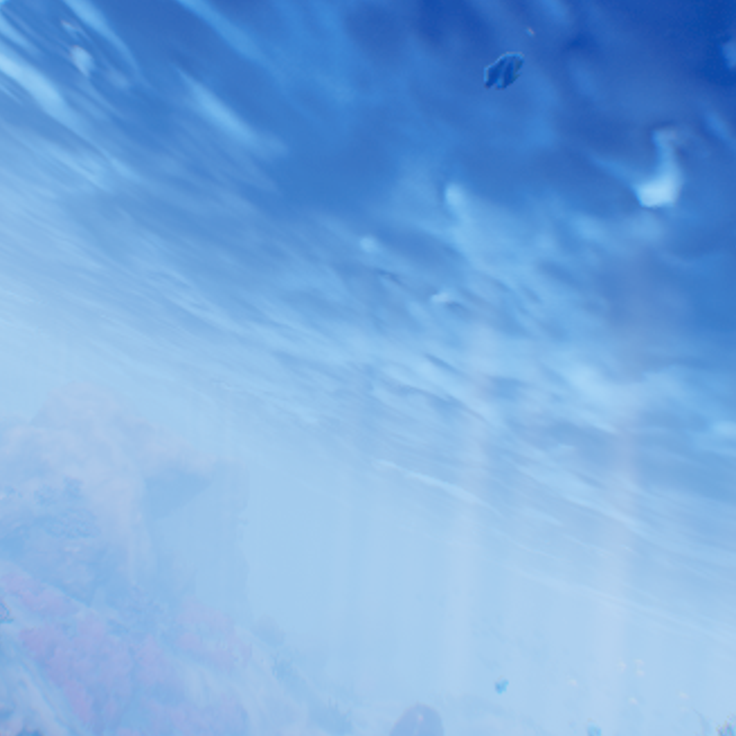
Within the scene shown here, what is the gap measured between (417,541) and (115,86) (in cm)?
6906

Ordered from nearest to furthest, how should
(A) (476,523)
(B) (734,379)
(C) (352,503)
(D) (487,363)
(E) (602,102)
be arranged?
(E) (602,102) < (B) (734,379) < (D) (487,363) < (A) (476,523) < (C) (352,503)

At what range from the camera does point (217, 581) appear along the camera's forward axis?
140 ft

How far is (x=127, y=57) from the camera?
12088mm

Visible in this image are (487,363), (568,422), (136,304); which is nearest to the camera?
(487,363)

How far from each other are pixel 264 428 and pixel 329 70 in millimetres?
39164

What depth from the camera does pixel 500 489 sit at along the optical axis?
1392 inches

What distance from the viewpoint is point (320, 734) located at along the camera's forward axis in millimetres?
29035

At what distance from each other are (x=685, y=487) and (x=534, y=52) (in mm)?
18065

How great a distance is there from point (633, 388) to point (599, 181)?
8.12 metres

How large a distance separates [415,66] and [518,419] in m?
15.6

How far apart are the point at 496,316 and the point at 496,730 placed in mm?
32560

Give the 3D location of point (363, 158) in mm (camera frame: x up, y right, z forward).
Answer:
(3759, -122, 12599)

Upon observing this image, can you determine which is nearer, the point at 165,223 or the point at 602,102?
the point at 602,102

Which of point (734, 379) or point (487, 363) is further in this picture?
point (487, 363)

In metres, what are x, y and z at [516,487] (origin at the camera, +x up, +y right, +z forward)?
(-4.99, 6.21, 33.49)

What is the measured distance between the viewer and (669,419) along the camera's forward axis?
749 inches

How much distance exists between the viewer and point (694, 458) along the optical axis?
68.8 feet

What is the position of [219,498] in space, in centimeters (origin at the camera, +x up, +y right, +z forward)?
(-743, -885, 4211)

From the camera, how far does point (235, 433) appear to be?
187 feet

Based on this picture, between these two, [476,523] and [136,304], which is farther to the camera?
[476,523]

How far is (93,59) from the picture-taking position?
41.2ft

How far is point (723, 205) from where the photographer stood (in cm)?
1061
